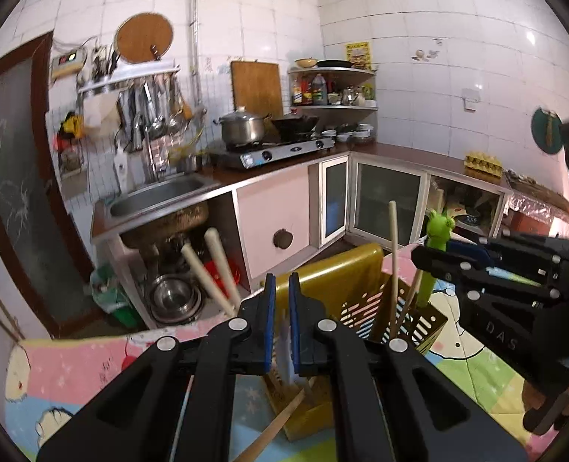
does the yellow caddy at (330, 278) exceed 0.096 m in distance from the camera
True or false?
True

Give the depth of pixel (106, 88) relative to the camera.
~0.729 m

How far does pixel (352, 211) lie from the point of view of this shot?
~1.638 m

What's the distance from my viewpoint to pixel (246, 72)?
~1.315 m

